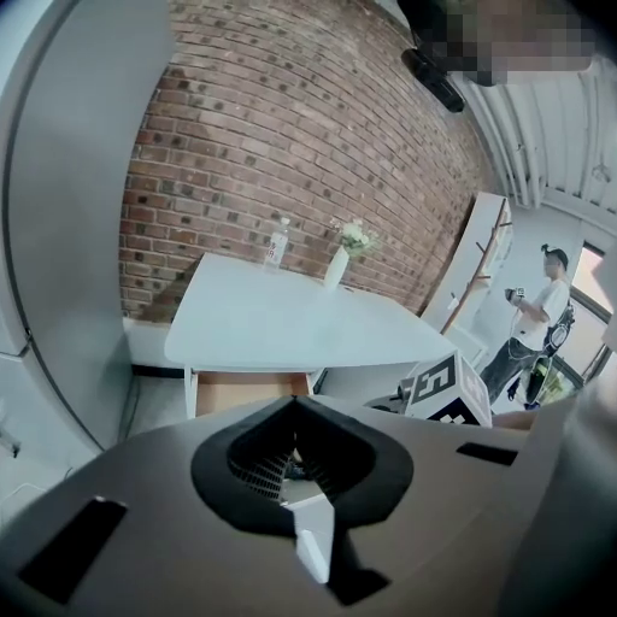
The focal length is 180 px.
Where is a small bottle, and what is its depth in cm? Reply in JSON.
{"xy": [280, 239], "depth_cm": 66.3}
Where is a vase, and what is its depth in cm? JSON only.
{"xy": [335, 269], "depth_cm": 79.2}
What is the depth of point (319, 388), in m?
1.192
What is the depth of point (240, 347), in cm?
30.1
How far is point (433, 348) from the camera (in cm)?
63.0
